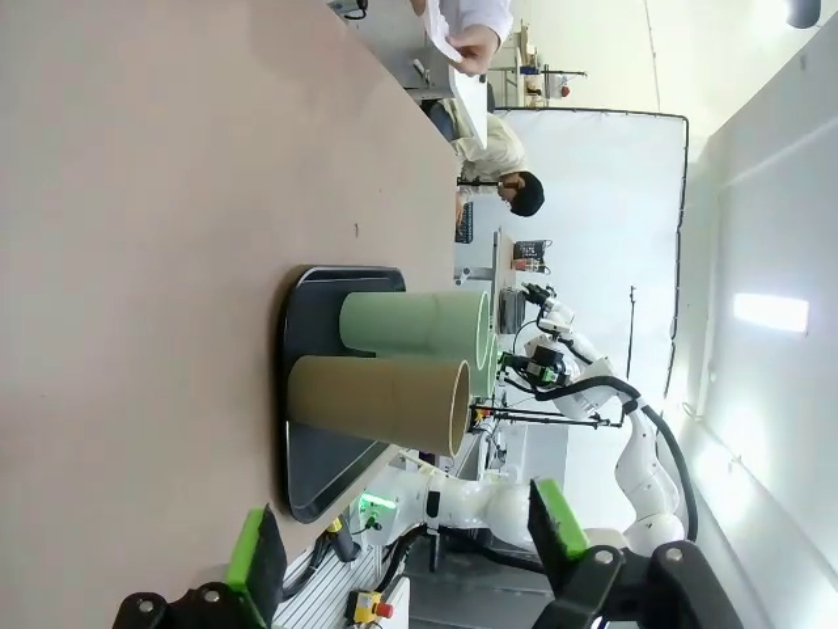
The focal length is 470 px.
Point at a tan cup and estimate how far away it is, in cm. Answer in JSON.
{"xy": [409, 402], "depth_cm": 38.3}
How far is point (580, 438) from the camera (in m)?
3.414
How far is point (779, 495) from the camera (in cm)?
204.6
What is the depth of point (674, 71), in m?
4.269
